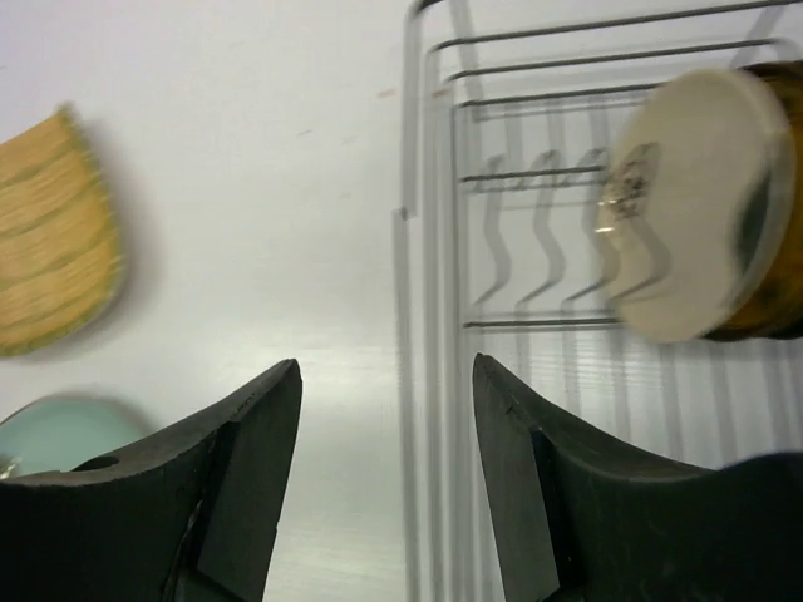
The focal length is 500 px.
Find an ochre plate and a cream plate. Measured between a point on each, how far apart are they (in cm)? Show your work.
Ochre plate: at (776, 257), depth ≈ 22.5 cm
Cream plate: at (688, 201), depth ≈ 25.9 cm
Gap in the image plane ≈ 3.9 cm
Depth gap = 25.9 - 22.5 = 3.4 cm
Total distance = sqrt(gap in the image plane^2 + depth gap^2) = sqrt(3.9^2 + 3.4^2) = 5.2 cm
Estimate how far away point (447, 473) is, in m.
0.35
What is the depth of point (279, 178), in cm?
41.6
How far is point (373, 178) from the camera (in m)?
0.40
